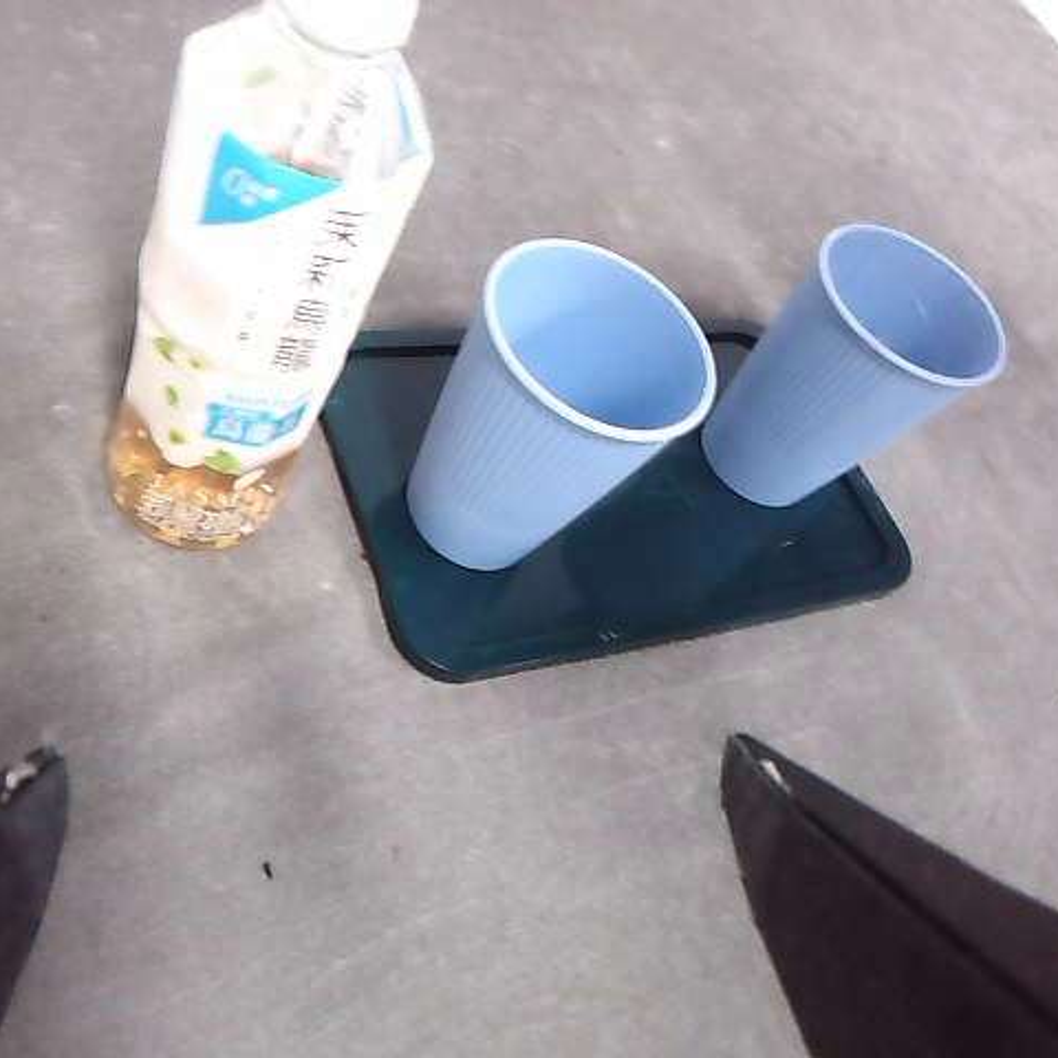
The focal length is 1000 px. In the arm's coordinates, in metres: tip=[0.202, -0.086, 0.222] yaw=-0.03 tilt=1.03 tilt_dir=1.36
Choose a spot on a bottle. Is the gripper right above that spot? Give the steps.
Bottle: at (296, 164)
Spot straight below the gripper: below the picture
Gap right in the picture ≈ -0.018 m
Gap up in the picture ≈ 0.163 m
Picture right, in the arm's axes = (cos(yaw), sin(yaw)) = (cos(-0.03), sin(-0.03)) = (1.000, -0.030)
Picture up, in the arm's axes = (-sin(yaw), cos(yaw)) = (0.030, 1.000)
Move = gap right × picture right + gap up × picture up = -0.018 × (1.000, -0.030) + 0.163 × (0.030, 1.000) = (-0.013, 0.164) m
Target = tip + move = (0.202, -0.086) + (-0.013, 0.164) = (0.189, 0.078) m
Distance to move = √((-0.013)² + 0.164²) = 0.165 m
Lined up (within 0.02 m)? 0.165 ≥ 0.02, so no
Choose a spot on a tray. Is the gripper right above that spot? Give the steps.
Tray: at (673, 560)
Spot straight below the gripper: below the picture
Gap right in the picture ≈ 0.177 m
Gap up in the picture ≈ 0.196 m
Picture right, in the arm's axes = (cos(yaw), sin(yaw)) = (cos(-0.03), sin(-0.03)) = (1.000, -0.030)
Picture up, in the arm's axes = (-sin(yaw), cos(yaw)) = (0.030, 1.000)
Move = gap right × picture right + gap up × picture up = 0.177 × (1.000, -0.030) + 0.196 × (0.030, 1.000) = (0.183, 0.191) m
Target = tip + move = (0.202, -0.086) + (0.183, 0.191) = (0.385, 0.105) m
Distance to move = √(0.183² + 0.191²) = 0.265 m
Lined up (within 0.02 m)? 0.265 ≥ 0.02, so no
